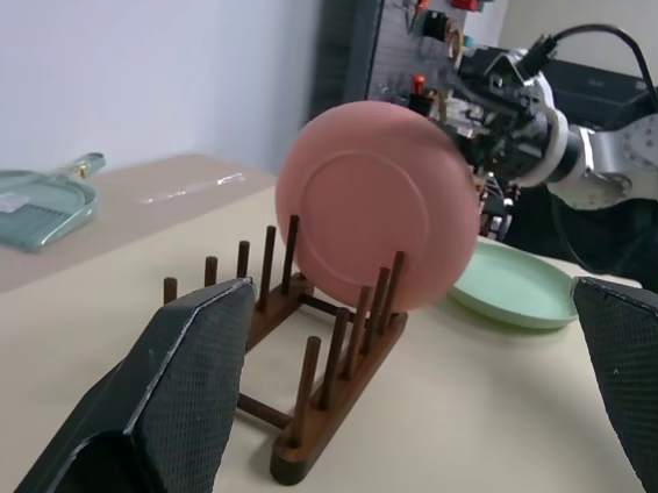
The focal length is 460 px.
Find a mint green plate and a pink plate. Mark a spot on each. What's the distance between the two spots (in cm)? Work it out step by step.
Mint green plate: at (507, 285), depth: about 57.5 cm
Pink plate: at (376, 184), depth: about 36.0 cm
Difference in the image plane: about 19.0 cm
Depth difference = 57.5 - 36.0 = 21.5 cm
Straight-line distance = sqrt(difference in the image plane^2 + depth difference^2) = sqrt(19.0^2 + 21.5^2) = 28.7 cm
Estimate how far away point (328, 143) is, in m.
0.361
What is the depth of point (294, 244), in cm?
40.0
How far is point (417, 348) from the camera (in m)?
0.413
